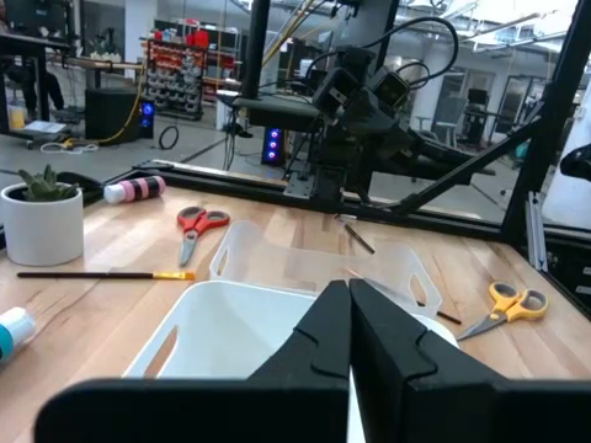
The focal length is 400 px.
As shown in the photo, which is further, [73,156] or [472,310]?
[73,156]

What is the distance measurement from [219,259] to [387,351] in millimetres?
417

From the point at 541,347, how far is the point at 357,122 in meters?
0.351

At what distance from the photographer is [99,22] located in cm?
410.8

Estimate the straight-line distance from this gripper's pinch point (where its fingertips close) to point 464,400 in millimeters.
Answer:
67

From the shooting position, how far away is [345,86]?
21.11 inches

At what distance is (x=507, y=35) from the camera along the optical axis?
376.3 cm

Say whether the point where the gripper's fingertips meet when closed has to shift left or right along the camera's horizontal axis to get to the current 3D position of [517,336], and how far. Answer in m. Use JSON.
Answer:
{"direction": "right", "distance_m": 0.239}

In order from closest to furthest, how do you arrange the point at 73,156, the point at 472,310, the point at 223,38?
1. the point at 472,310
2. the point at 73,156
3. the point at 223,38

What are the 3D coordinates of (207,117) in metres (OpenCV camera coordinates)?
(-1.004, -1.195, 4.636)

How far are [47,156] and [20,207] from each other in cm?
367.5

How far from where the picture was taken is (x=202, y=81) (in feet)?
13.943

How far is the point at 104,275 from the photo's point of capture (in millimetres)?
443

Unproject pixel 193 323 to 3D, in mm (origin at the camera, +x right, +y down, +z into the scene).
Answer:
(-76, 76, 302)

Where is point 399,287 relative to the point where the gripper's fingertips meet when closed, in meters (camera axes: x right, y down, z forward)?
(0.121, 0.065, 0.404)

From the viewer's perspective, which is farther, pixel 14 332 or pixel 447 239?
pixel 447 239

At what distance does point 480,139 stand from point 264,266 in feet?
13.132

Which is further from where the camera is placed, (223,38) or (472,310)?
(223,38)

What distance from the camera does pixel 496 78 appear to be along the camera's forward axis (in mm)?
3878

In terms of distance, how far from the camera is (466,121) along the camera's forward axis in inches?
154.86

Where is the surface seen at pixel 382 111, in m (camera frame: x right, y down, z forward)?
(0.122, -0.154, 0.553)

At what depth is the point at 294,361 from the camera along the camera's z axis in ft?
0.207

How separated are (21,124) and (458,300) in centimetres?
441.1

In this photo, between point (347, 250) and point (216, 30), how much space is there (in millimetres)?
4154

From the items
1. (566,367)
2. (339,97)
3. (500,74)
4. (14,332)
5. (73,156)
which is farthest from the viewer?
(500,74)

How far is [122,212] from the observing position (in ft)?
2.035

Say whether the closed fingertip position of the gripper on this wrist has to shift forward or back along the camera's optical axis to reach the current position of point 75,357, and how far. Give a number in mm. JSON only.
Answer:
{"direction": "forward", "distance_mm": 215}
